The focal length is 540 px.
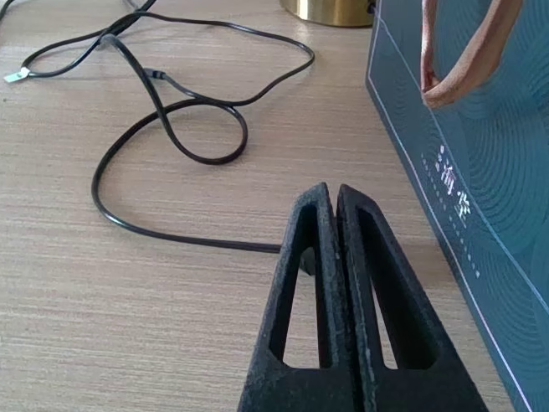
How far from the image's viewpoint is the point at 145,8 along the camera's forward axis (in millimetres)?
471

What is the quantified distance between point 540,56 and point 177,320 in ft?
0.591

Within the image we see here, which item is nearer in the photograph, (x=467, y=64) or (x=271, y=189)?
(x=467, y=64)

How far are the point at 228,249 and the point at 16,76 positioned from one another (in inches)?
9.43

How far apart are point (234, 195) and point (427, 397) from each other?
0.777 ft

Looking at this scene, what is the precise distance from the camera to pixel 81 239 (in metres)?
0.285

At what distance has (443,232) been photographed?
0.851 feet

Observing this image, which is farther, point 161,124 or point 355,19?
point 355,19

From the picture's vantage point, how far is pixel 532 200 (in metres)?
0.181

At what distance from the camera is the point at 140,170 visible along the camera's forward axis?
1.063ft

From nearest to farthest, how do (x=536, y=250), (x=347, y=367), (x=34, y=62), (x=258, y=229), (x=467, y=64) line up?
(x=347, y=367) < (x=467, y=64) < (x=536, y=250) < (x=258, y=229) < (x=34, y=62)

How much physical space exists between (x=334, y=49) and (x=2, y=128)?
0.798 feet

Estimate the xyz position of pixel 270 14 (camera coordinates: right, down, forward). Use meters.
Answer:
(-0.003, -0.162, 0.462)

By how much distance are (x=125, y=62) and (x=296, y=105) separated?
0.143 meters

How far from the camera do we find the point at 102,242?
0.283 meters

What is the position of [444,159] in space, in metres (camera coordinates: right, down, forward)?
(0.078, -0.021, 0.245)

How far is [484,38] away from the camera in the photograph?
140 millimetres

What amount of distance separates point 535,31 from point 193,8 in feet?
1.182

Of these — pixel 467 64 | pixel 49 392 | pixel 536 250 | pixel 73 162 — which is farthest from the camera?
pixel 73 162

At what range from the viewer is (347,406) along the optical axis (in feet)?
0.243

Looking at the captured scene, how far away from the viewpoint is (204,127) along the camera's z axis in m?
0.352

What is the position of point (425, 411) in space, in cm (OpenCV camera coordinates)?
(2.1, 2.8, 7.3)

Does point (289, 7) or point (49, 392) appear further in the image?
point (289, 7)
